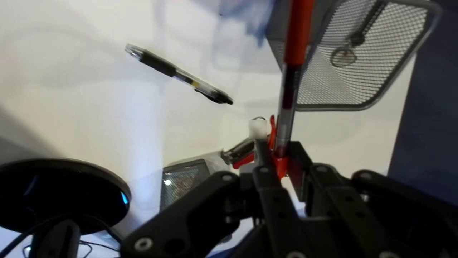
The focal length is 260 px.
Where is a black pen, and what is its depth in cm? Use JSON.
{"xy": [144, 56], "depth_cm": 26.9}
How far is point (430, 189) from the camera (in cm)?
63.7
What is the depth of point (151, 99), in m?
0.32
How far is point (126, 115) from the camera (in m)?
0.33
